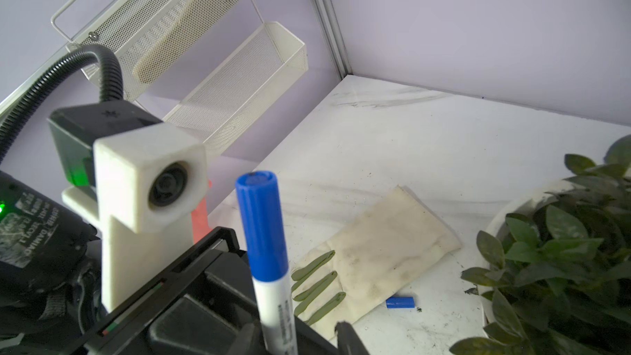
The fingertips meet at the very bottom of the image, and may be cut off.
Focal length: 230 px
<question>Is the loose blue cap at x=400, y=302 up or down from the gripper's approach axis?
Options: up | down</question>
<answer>down</answer>
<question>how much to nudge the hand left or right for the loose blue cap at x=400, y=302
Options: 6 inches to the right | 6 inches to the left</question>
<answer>6 inches to the right</answer>
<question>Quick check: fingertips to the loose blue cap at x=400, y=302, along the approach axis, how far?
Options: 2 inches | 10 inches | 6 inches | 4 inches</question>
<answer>6 inches</answer>
